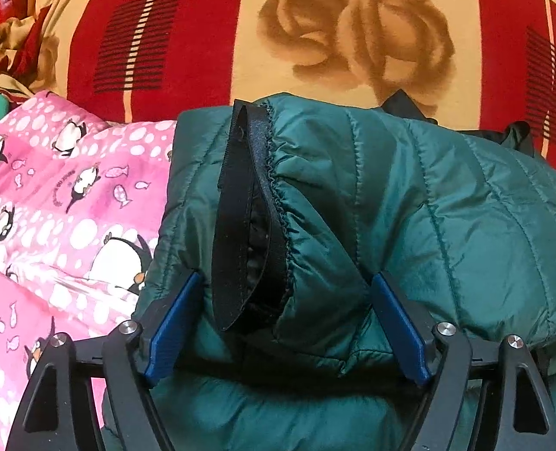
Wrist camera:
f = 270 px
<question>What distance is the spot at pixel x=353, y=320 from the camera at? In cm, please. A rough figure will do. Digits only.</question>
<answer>10</answer>
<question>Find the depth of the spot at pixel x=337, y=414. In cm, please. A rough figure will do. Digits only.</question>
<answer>9</answer>
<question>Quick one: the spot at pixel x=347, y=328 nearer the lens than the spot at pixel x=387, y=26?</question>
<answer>Yes.</answer>
